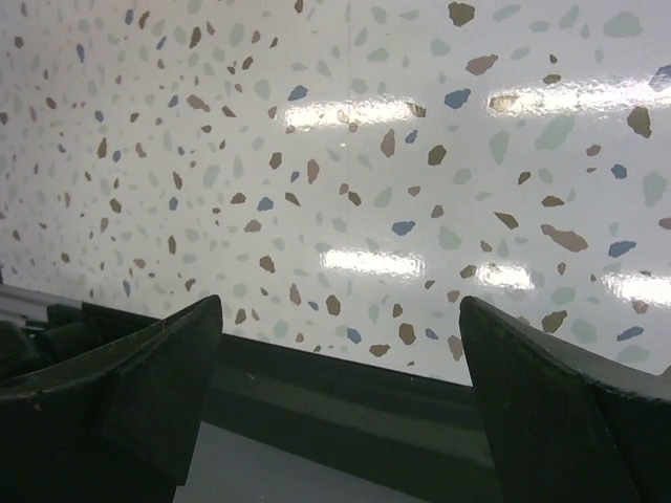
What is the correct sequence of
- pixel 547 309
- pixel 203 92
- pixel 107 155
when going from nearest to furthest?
pixel 547 309 < pixel 203 92 < pixel 107 155

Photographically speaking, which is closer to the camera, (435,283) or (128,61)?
(435,283)

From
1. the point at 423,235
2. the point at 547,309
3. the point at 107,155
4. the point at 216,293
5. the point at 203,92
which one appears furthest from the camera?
the point at 107,155

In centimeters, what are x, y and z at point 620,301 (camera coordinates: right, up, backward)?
(18.3, -2.9, -27.1)

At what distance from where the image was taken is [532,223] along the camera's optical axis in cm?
28.6

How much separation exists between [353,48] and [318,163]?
0.309ft

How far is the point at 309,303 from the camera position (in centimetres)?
38.1

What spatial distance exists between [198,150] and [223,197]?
0.180 feet

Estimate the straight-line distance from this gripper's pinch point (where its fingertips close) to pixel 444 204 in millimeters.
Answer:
188

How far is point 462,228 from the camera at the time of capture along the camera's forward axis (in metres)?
0.308

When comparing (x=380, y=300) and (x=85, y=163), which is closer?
(x=380, y=300)

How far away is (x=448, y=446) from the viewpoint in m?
0.338

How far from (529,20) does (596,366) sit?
26.4 centimetres

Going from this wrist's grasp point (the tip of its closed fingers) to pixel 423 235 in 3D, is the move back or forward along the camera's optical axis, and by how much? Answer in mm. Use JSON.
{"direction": "forward", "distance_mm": 173}

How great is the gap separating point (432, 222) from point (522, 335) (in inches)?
8.68

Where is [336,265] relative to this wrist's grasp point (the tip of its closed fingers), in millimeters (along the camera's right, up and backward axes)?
(-5, 11, -212)

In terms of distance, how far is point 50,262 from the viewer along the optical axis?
0.562 m

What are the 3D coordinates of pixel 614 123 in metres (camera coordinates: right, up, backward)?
(0.170, 0.085, -0.255)

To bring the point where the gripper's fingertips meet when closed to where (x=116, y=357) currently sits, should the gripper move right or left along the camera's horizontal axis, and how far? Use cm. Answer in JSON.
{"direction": "left", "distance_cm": 4.8}

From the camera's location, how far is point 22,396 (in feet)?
0.197

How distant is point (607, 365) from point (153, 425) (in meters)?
0.102

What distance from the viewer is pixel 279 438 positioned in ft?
1.376

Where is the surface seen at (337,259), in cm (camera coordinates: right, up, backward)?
(-0.6, -0.1, -36.0)

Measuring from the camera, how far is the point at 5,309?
633 millimetres

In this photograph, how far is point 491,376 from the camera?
0.118 metres

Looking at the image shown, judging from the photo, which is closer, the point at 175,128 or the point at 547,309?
the point at 547,309

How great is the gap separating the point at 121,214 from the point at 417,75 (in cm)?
37.0
